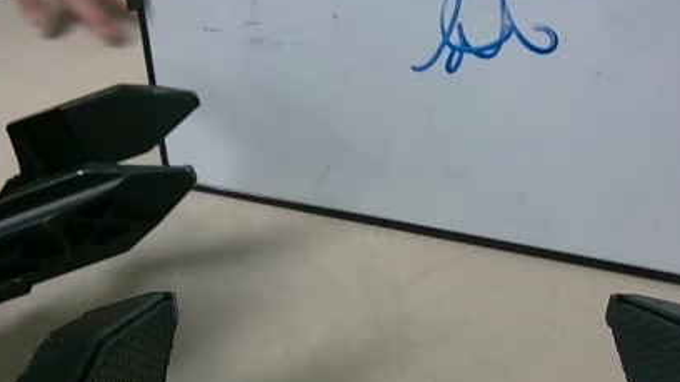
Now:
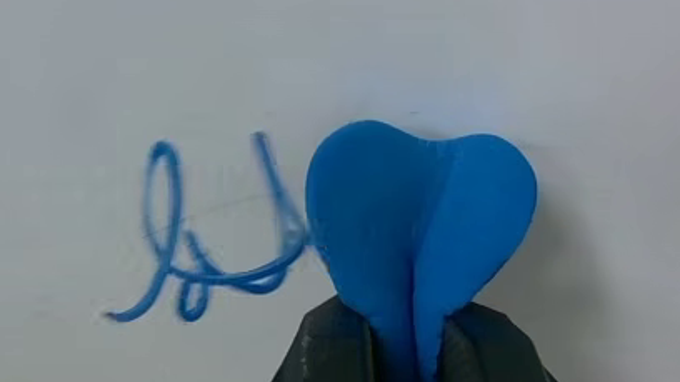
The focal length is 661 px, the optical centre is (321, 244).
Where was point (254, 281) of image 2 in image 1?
[484, 51]
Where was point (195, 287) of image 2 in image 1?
[456, 53]
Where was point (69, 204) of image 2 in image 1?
[409, 6]
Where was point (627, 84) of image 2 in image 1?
out of view
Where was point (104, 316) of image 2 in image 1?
[410, 68]
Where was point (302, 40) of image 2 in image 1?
out of view
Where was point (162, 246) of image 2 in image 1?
[446, 30]
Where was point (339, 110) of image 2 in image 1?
out of view
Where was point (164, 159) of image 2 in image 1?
out of view
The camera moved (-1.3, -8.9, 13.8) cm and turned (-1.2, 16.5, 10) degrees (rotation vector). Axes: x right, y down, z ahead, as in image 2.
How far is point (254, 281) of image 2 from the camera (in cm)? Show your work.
In image 1: (484, 51)
Lens distortion: small
Corrected for the turn = (484, 51) rotated by (1.2, -16.5, -10) degrees = (255, 32)
Parallax in y = 32 - 281 = -249 px
Pixels from centre = 32 - 244 = -212 px
Depth = (focal length * move down - pixels from centre * move ahead) / parallax = (661 * (-8.9) - (-212) * 13.8) / (-249) = (-5882.9 - (-2925.6)) / (-249) = -2957.3 / (-249) = 11.9 cm
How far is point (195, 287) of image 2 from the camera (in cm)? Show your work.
In image 1: (456, 53)
Lens distortion: small
Corrected for the turn = (456, 53) rotated by (1.2, -16.5, -10) degrees = (229, 36)
Parallax in y = 36 - 287 = -251 px
Pixels from centre = 36 - 244 = -208 px
Depth = (focal length * move down - pixels from centre * move ahead) / parallax = (661 * (-8.9) - (-208) * 13.8) / (-251) = (-5882.9 - (-2870.4)) / (-251) = -3012.5 / (-251) = 12.0 cm
